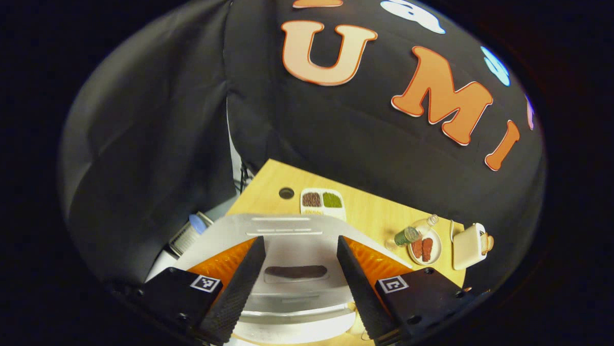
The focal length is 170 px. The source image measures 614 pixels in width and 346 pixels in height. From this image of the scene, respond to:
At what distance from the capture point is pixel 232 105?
2.306ft

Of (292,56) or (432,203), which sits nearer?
(292,56)

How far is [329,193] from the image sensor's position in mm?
585

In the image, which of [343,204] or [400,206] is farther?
[400,206]

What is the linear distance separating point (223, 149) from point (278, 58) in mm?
651

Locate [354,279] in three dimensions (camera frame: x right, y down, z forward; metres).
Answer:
(0.034, 0.084, 0.089)

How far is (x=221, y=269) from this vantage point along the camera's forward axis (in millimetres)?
79

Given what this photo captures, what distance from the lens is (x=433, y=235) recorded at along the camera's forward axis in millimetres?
506

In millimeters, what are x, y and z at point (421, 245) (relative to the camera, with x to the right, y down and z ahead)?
(441, 310, 451)

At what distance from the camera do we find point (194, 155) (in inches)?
25.51

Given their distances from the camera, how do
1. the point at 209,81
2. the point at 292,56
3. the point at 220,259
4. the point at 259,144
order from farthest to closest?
the point at 259,144
the point at 209,81
the point at 292,56
the point at 220,259

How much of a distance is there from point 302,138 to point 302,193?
278 millimetres

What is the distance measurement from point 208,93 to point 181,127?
0.208 meters

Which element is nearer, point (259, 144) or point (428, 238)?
point (428, 238)

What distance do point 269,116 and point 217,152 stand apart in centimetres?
38.5

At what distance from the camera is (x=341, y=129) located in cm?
57.8

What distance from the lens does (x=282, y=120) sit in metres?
0.673

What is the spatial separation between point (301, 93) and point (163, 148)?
0.590 m

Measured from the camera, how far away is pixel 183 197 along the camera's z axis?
2.210ft

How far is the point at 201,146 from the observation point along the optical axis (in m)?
0.675

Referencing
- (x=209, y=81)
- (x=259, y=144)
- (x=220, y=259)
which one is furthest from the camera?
(x=259, y=144)

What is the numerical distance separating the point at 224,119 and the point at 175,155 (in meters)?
0.343

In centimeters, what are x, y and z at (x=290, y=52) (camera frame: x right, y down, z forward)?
(-5.3, -50.5, 44.4)
